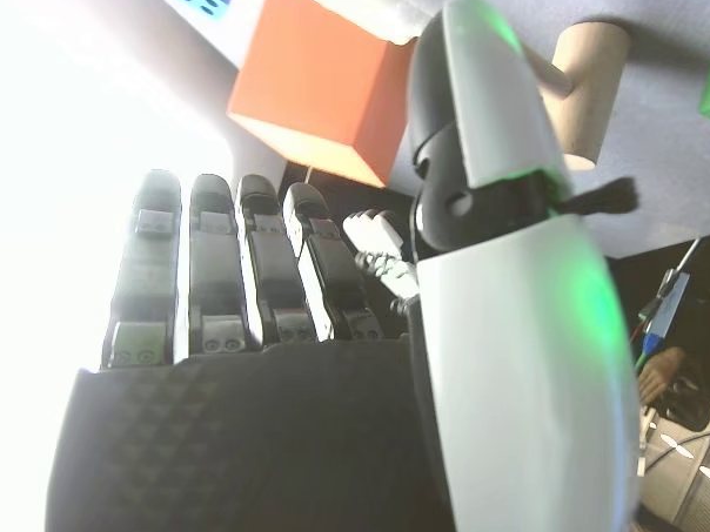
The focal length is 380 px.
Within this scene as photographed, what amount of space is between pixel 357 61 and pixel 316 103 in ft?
0.127

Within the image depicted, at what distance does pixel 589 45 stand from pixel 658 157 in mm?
168

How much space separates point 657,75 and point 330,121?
198 mm

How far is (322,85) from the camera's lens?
249mm

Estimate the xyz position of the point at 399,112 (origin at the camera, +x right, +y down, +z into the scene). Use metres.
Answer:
(0.037, -0.128, 0.319)

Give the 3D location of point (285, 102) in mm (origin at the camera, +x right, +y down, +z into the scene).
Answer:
(-46, -107, 251)

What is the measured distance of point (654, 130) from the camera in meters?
0.267

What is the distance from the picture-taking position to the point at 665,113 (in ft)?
0.799

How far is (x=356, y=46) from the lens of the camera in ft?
0.818

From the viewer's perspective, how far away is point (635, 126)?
27.1 cm

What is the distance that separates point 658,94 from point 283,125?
240mm

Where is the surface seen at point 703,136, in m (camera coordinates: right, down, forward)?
(0.244, -0.092, 0.251)

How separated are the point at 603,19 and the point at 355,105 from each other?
0.470ft

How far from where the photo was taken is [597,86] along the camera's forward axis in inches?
7.67

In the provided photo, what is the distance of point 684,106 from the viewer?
230 millimetres

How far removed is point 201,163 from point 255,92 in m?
0.304

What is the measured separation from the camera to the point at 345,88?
248 mm

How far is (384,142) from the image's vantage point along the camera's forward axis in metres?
0.311
